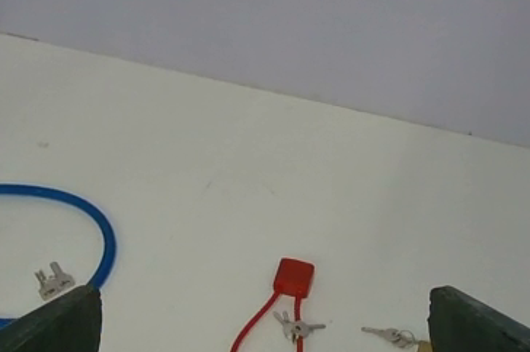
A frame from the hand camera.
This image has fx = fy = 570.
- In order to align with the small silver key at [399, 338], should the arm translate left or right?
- Right.
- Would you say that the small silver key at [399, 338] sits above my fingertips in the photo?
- No.
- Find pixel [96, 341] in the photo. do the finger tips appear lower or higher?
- Higher.
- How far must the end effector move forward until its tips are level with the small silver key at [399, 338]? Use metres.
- 0.168 m.
